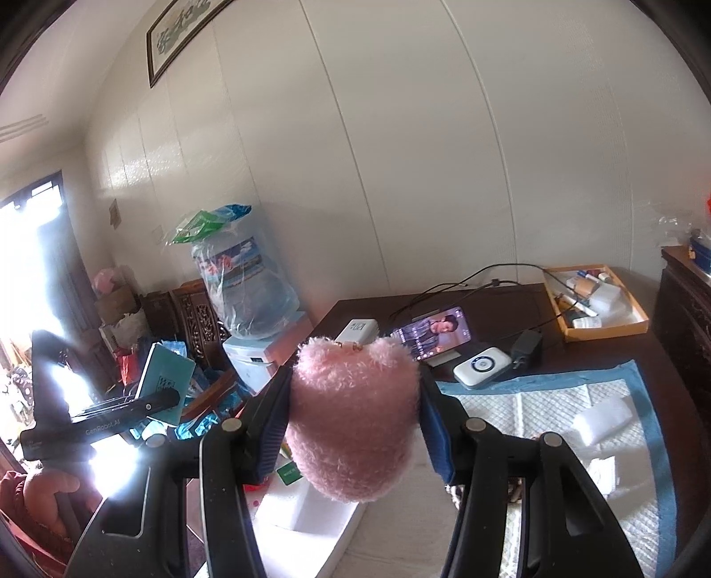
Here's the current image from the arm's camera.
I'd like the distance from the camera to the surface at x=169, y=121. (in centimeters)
87.6 cm
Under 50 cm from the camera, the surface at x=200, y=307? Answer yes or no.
no
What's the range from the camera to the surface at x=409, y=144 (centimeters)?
62.1 cm
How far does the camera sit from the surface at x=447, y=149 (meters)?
0.589 m
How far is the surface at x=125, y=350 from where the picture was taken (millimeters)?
1346 mm
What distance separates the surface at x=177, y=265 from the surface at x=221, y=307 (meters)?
0.792 m
